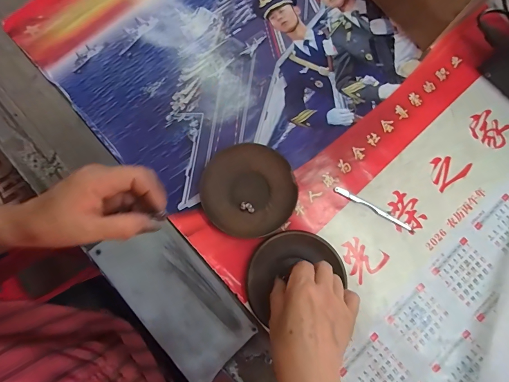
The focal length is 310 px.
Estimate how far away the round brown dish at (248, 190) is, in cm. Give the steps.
Edge pixels: (199, 190), (297, 190)
Physical span parallel to the image plane ~ 12.1 cm
Span in the image = 297 - 199 = 98 px
Depth = focal length * physical span / span in the image = 310 * 12.1 / 98 = 38.3 cm
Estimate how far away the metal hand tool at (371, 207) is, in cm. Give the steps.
Edge pixels: (334, 187), (414, 231)
Physical span parallel to the image plane ~ 11.3 cm
Span in the image = sqrt((414 - 334)**2 + (231 - 187)**2) = 91 px
Depth = focal length * physical span / span in the image = 310 * 11.3 / 91 = 38.5 cm
